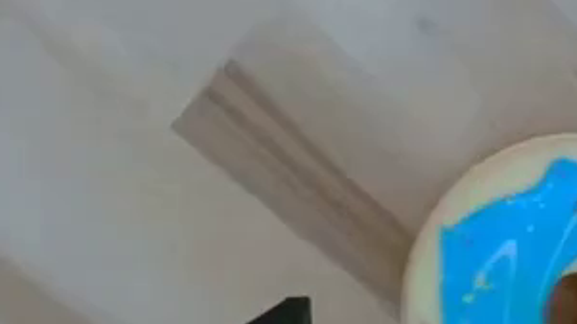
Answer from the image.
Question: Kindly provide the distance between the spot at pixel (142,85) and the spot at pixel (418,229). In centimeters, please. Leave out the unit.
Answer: 8

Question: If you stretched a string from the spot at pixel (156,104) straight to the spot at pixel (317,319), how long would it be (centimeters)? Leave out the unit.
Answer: 7

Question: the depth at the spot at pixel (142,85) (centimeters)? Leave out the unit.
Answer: 17

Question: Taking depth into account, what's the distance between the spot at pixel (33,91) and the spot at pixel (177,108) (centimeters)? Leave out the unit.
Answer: 3

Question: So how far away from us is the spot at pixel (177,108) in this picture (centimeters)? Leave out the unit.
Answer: 17

